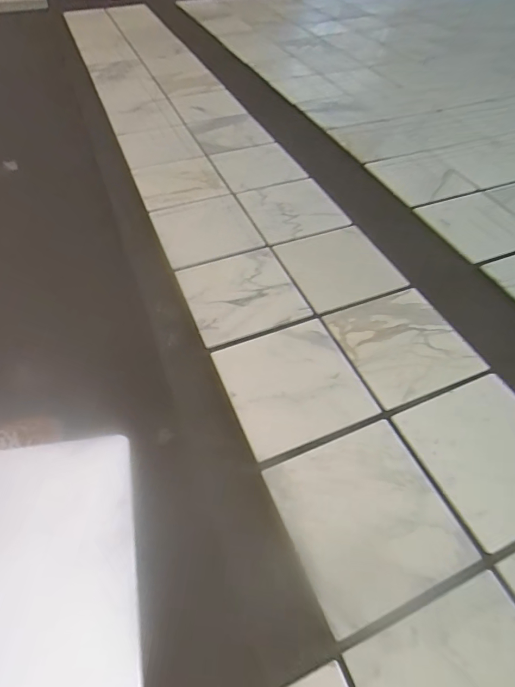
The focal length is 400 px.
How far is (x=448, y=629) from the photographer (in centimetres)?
64.6

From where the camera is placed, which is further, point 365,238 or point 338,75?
point 338,75

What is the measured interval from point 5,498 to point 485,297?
1162mm

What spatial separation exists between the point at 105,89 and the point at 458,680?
2300 millimetres

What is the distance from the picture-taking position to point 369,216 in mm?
1306

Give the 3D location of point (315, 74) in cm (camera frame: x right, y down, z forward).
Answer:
(25.8, -118.7, 178.3)

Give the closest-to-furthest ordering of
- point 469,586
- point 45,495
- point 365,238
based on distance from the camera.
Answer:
point 45,495, point 469,586, point 365,238

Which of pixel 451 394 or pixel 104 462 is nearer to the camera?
pixel 104 462

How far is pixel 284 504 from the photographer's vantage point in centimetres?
77.8

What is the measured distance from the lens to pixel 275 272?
112.5 centimetres

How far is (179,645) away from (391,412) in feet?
1.907

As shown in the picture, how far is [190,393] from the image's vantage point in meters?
0.928

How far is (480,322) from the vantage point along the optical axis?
1089 mm

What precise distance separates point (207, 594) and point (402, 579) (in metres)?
0.336

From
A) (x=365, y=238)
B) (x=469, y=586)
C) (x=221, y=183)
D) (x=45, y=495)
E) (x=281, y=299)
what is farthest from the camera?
(x=221, y=183)

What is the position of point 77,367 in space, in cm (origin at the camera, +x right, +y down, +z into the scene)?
(-82.2, 11.0, 184.1)

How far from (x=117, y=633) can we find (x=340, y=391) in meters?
0.615

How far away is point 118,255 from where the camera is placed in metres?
1.617

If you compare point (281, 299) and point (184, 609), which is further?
point (281, 299)

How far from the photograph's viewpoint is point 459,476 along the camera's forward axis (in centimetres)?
78.4

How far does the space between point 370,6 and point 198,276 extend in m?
2.114

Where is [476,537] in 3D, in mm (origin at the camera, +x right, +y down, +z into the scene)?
(390, 345, 719)

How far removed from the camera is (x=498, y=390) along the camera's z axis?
35.20 inches
